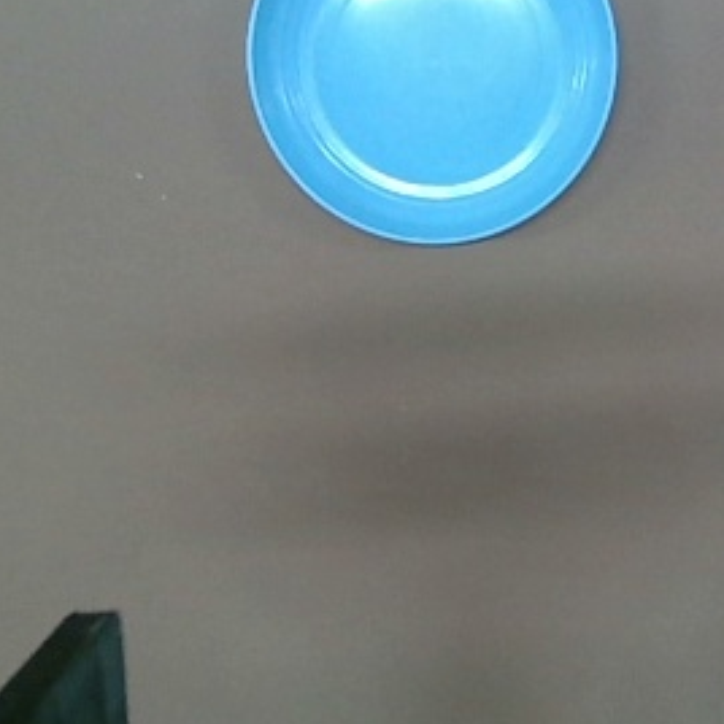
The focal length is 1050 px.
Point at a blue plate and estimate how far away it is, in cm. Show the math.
Location: (430, 31)
Edges: (249, 58), (617, 58)
Size in the image = 617 − 249 = 368 px
Physical size ≈ 19.7 cm
Depth = focal length × physical size ÷ size in the image = 1050 × 19.7 ÷ 368 = 56.2 cm
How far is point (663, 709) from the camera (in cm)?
65.1
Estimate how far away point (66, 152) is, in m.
0.594
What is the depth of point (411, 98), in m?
0.578
